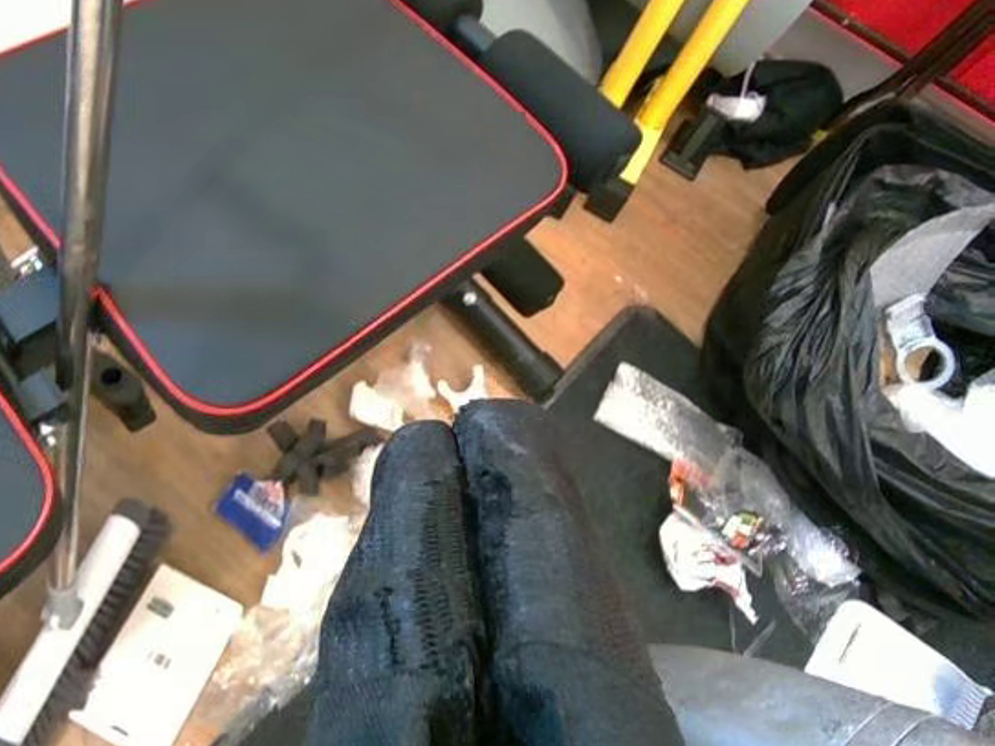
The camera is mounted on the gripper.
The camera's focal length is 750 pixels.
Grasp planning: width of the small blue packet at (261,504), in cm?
It's about 6.7 cm across.
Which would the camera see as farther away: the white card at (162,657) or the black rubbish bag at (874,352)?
The black rubbish bag is deeper.
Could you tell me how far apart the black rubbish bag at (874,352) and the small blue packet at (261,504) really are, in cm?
About 64.1 cm, straight-line.
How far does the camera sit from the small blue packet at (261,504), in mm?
716 mm from the camera.
